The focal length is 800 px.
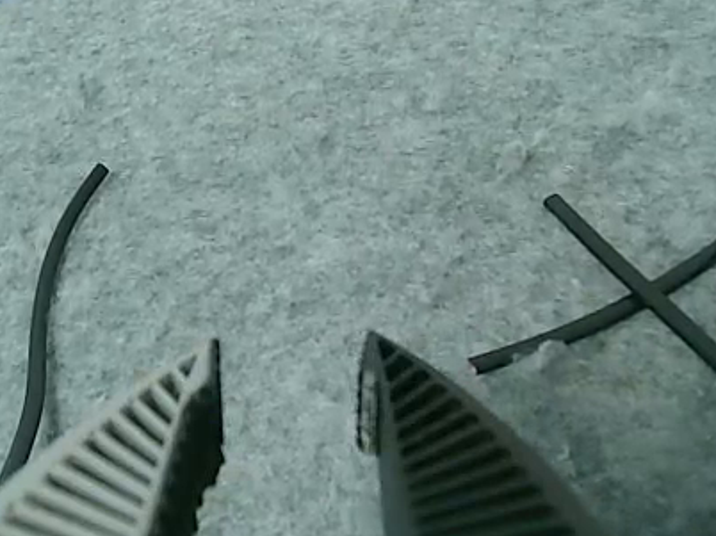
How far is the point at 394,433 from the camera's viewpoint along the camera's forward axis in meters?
0.105

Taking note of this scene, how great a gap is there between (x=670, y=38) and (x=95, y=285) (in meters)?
0.214

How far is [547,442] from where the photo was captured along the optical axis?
204 millimetres

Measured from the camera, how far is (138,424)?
0.336ft

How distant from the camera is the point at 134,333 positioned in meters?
0.244

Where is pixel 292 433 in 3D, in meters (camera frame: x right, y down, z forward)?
(-0.017, 0.044, 0.216)

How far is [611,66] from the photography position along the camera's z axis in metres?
0.282

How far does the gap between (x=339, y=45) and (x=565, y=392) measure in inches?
6.69

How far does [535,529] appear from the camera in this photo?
88 mm

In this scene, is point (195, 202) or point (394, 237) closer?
point (394, 237)

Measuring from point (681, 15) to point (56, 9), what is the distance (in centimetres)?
27.3

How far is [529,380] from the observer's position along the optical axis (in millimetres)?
214

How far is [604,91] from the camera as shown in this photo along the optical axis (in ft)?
0.902

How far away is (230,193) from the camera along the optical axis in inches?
10.80

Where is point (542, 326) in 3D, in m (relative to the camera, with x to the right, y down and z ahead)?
(0.050, 0.016, 0.224)

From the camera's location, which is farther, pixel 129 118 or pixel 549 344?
pixel 129 118

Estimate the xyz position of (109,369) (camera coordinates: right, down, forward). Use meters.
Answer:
(-0.074, 0.030, 0.238)

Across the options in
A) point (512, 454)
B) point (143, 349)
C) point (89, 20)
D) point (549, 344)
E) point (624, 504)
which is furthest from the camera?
point (89, 20)

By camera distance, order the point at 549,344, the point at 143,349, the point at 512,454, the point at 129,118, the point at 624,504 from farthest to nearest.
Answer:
the point at 129,118 → the point at 143,349 → the point at 549,344 → the point at 624,504 → the point at 512,454

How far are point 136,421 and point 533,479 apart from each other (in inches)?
1.94

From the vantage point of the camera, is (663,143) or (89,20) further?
(89,20)

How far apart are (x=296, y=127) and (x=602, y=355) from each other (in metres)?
0.135

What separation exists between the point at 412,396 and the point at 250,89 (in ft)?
0.720
